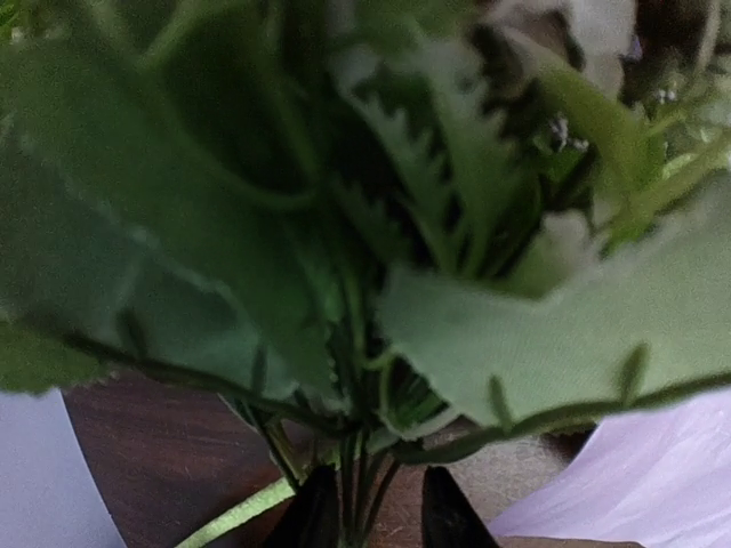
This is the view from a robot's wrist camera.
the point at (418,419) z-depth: 0.09 m
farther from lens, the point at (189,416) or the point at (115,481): the point at (115,481)
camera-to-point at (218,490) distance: 0.15 m
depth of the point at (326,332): 0.09 m
